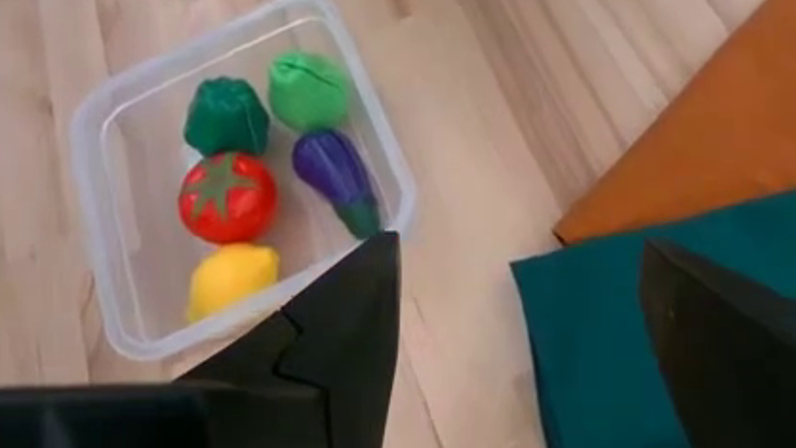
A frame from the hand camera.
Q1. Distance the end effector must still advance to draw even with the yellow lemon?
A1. 19 cm.

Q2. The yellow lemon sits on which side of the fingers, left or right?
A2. Left.

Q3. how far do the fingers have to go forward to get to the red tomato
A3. 22 cm.

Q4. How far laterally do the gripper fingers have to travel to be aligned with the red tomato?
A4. Left: 14 cm.

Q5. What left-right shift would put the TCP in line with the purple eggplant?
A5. Left: 8 cm.

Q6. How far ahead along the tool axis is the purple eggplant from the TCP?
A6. 23 cm.

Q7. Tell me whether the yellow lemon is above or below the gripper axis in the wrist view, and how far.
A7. Down: 12 cm.

